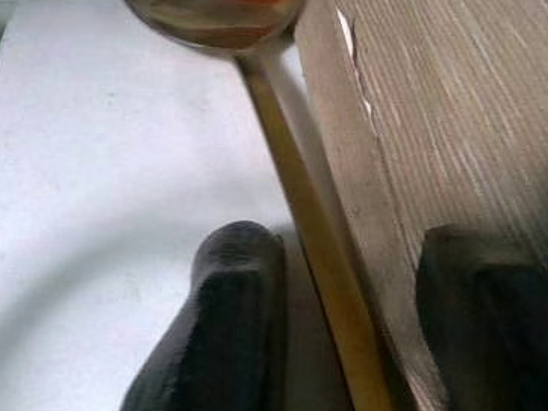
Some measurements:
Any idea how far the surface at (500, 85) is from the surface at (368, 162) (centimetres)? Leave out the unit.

2.9

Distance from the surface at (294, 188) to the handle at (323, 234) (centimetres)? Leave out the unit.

1.2

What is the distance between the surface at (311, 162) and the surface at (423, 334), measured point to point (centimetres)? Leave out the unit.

4.0

